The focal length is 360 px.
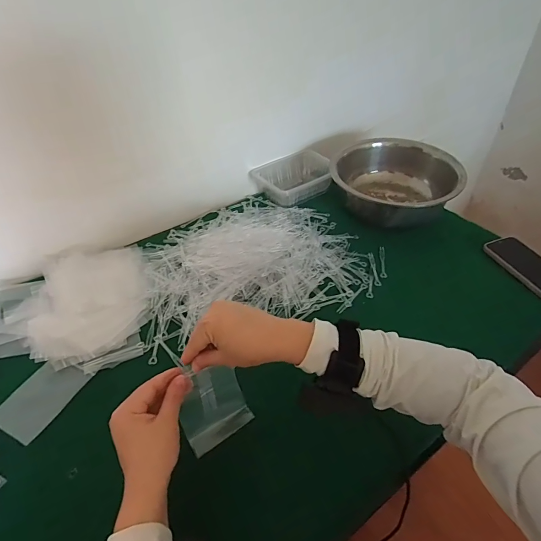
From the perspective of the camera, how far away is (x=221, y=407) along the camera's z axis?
46.1 centimetres

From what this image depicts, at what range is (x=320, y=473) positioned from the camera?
467 mm

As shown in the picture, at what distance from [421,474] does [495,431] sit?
2.756 ft

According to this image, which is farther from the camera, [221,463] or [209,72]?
[209,72]

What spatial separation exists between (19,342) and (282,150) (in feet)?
2.199

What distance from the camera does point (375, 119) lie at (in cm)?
114.5

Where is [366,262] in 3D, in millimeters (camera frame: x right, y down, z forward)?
(178, -16, 666)

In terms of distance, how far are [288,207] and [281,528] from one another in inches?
22.57

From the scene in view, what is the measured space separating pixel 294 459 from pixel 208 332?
0.234 meters

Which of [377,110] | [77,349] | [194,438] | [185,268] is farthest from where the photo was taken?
[377,110]

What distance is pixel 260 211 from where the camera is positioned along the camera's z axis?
0.785 metres

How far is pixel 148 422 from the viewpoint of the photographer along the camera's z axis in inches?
14.61

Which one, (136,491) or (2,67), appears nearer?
(136,491)

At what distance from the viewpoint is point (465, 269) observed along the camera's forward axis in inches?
24.95

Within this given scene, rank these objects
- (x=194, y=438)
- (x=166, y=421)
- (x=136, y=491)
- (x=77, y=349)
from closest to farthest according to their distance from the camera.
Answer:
(x=136, y=491) < (x=166, y=421) < (x=194, y=438) < (x=77, y=349)

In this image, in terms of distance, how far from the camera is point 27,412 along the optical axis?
48.6cm

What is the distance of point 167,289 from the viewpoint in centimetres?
62.1

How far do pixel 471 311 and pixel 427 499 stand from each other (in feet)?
2.193

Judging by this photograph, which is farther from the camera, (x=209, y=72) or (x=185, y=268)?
(x=209, y=72)

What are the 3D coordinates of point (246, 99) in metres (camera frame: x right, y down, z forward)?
(-0.058, -0.408, 0.857)

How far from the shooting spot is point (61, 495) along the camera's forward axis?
501 millimetres

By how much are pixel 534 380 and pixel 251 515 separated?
4.419 feet

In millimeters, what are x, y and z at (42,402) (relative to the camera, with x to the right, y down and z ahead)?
(-306, 177, 496)
